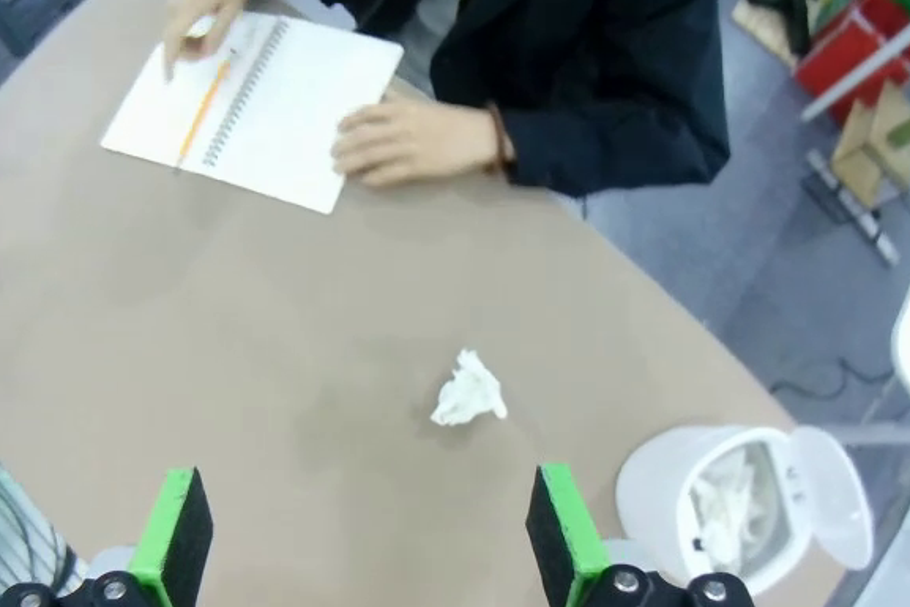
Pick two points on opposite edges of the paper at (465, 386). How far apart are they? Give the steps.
Actual size ≈ 6.1 cm
Opposite edges: (460, 352), (470, 419)
Size in the image = √((470 − 460)² + (419 − 352)²) = 68 px
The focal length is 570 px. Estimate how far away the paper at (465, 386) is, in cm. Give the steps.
Distance from the camera = focal length × actual size / size in the image = 570 × 6.1 / 68 = 51.1 cm
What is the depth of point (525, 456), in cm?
51.6
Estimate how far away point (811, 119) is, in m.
1.550
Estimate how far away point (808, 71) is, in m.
1.494
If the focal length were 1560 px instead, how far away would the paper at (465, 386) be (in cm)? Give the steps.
Distance from the camera = focal length × actual size / size in the image = 1560 × 6.1 / 68 = 139.9 cm
